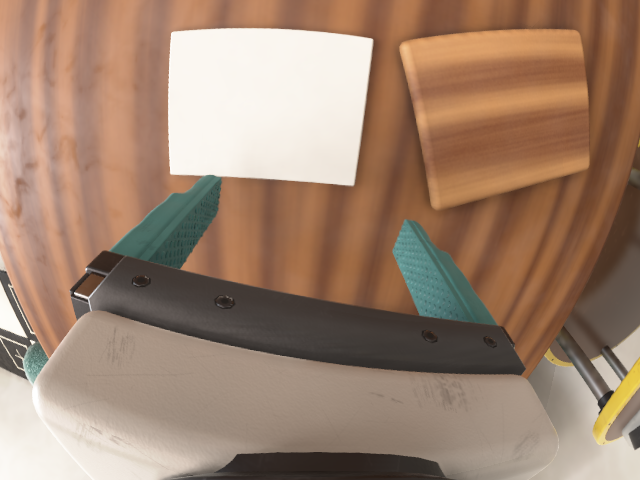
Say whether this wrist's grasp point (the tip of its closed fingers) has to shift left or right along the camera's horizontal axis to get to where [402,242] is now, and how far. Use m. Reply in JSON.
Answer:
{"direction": "right", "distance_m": 0.054}

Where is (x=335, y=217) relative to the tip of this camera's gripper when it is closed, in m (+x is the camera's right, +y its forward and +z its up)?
(0.016, 0.040, 0.002)

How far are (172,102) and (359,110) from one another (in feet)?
0.403

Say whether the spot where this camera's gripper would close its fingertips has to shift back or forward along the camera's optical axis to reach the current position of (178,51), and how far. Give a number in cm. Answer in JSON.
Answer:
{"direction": "back", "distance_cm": 2.2}

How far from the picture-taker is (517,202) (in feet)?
0.730

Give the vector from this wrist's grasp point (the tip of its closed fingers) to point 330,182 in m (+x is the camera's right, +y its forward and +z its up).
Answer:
(0.012, 0.024, 0.024)

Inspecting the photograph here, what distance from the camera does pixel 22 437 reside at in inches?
48.07

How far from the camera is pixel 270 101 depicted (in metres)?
0.183

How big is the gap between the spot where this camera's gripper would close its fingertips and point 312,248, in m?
0.055

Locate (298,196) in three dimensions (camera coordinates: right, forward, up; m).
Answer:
(-0.015, 0.216, 0.030)

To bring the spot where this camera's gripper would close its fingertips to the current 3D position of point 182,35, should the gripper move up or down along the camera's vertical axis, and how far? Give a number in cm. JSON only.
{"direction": "up", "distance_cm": 11.6}

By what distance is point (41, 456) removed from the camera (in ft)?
3.873

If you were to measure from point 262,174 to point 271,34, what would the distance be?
92 mm

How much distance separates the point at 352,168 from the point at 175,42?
146 millimetres

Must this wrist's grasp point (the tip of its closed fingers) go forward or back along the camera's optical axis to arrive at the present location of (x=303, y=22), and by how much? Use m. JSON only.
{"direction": "back", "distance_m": 0.023}

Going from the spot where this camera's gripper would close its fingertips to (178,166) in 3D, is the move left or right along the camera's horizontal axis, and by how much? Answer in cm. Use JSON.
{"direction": "left", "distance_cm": 9.3}

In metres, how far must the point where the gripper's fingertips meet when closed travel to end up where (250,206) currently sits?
0.056

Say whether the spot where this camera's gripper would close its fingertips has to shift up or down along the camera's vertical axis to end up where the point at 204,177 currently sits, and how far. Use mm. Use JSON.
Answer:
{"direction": "up", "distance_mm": 20}

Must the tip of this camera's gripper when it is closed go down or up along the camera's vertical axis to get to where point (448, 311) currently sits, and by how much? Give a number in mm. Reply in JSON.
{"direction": "down", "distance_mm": 43}

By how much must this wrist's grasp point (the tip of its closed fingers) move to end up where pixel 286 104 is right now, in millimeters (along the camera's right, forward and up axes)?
(-16, -1, 70)
